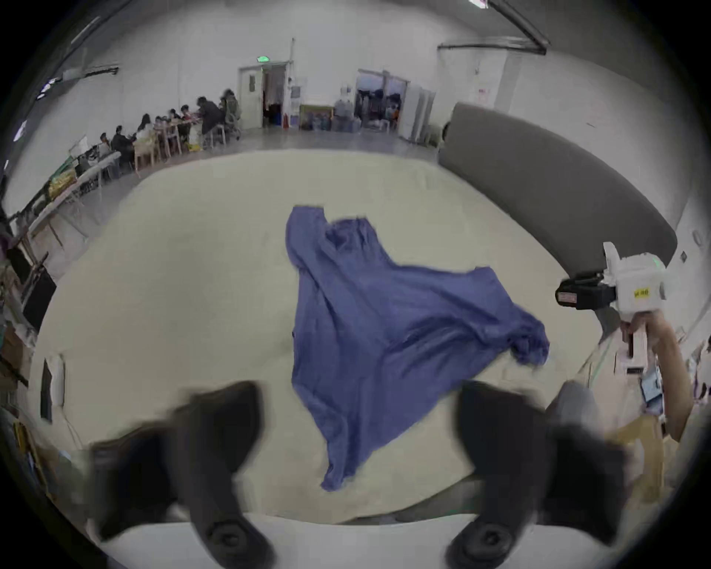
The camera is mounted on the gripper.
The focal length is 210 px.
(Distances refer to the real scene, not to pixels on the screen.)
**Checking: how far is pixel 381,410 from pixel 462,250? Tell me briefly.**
Looks like 471 millimetres.

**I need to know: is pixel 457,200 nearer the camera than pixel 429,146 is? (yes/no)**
yes

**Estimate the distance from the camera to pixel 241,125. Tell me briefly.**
I'd estimate 4481 millimetres.

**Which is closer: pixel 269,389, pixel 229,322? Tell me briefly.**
Pixel 269,389 sits closer.

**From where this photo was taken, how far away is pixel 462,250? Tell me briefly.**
About 538 millimetres from the camera.

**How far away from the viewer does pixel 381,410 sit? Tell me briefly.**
About 254 millimetres.

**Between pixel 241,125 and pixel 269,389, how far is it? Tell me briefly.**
approx 7261 millimetres

